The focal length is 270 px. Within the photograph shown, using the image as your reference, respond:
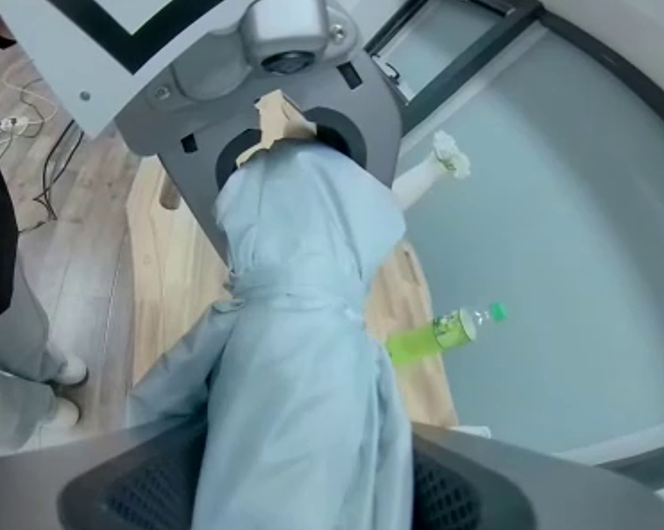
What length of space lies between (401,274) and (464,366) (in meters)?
0.531

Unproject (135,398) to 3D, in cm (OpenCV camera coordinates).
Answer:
(-8.3, 5.6, 8.8)

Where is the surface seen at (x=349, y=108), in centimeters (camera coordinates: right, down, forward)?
(0.9, -6.7, 10.9)

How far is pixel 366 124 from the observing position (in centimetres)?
11.5

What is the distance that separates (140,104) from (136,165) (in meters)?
1.441

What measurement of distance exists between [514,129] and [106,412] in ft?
6.093

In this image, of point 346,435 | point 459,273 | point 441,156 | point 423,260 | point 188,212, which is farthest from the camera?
point 423,260

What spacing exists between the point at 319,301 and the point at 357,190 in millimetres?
50

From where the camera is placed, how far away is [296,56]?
73 mm

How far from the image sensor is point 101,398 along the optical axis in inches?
24.90

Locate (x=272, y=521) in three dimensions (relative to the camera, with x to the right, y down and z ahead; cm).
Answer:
(-1.5, 7.4, 5.7)

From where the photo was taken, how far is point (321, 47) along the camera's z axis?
0.074 metres

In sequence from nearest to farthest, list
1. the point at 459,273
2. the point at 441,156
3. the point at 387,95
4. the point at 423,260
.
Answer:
1. the point at 387,95
2. the point at 441,156
3. the point at 459,273
4. the point at 423,260

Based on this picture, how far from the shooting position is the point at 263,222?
107 mm

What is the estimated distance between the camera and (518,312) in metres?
0.869

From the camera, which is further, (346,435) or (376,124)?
(376,124)

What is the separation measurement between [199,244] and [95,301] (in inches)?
30.01

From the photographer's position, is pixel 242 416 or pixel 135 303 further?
pixel 135 303

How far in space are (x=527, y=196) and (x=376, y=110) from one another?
109.6cm

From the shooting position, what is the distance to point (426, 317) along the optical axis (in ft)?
2.383

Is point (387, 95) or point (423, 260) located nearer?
point (387, 95)

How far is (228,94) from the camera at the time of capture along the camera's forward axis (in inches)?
3.63

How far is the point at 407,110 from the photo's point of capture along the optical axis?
1338mm
